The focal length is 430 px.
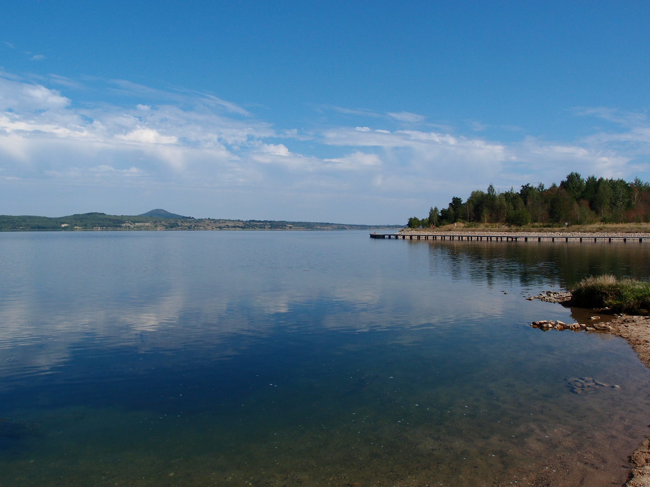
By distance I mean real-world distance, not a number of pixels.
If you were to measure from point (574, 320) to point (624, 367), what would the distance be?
6592mm

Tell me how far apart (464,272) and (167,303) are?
24.4 metres

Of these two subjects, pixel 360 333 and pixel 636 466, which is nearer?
pixel 636 466

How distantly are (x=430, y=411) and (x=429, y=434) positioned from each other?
3.25 ft

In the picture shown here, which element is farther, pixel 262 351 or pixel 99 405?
pixel 262 351

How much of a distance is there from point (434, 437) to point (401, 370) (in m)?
3.58

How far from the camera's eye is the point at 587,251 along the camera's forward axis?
59.0m

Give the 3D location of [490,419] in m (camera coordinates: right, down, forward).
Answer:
(3.37, 3.57, 8.64)

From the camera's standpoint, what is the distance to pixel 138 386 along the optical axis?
10555 mm

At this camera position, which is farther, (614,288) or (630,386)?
(614,288)

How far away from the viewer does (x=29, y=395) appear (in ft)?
32.9

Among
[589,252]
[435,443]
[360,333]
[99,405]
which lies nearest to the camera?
[435,443]

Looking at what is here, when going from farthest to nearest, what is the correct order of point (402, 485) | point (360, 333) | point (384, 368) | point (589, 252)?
point (589, 252) > point (360, 333) > point (384, 368) > point (402, 485)

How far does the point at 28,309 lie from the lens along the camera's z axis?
20391 mm

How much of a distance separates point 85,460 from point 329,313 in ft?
41.2

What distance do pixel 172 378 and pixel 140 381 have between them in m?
0.79

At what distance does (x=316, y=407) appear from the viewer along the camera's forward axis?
30.3ft

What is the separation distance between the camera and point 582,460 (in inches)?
280

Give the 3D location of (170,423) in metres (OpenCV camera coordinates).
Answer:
(-3.10, 3.63, 8.57)

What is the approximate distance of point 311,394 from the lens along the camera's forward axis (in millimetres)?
9977

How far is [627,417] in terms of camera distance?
8570 millimetres

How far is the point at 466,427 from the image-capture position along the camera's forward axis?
27.3 ft

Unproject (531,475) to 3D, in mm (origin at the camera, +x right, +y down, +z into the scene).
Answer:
(3253, 3667, 6723)
